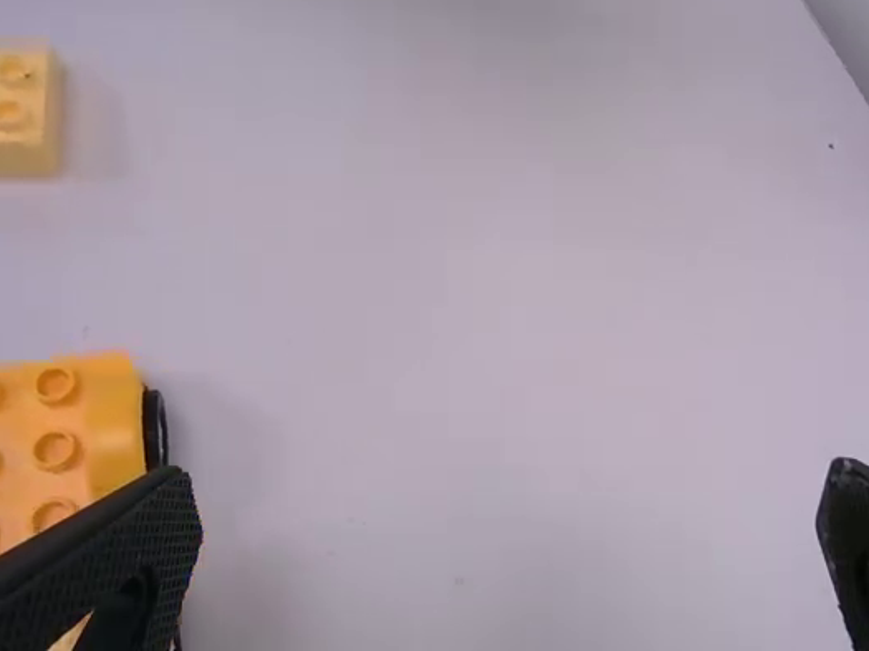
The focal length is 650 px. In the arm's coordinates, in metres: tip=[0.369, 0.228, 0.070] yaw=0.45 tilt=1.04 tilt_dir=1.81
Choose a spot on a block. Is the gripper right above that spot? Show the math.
Block: at (12, 111)
Going straight down, the gripper lands at: (381, 573)
Error right in the picture ≈ -0.124 m
Error up in the picture ≈ 0.116 m
Picture right, in the arm's axes = (cos(yaw), sin(yaw)) = (cos(0.45), sin(0.45)) = (0.900, 0.435)
Picture up, in the arm's axes = (-sin(yaw), cos(yaw)) = (-0.435, 0.900)
Move = error right × picture right + error up × picture up = -0.124 × (0.900, 0.435) + 0.116 × (-0.435, 0.900) = (-0.162, 0.050) m
Goal = tip + move = (0.369, 0.228) + (-0.162, 0.050) = (0.207, 0.278) m
Distance to move = √((-0.162)² + 0.050²) = 0.170 m
Lined up (within 0.02 m)? 0.170 ≥ 0.02, so no
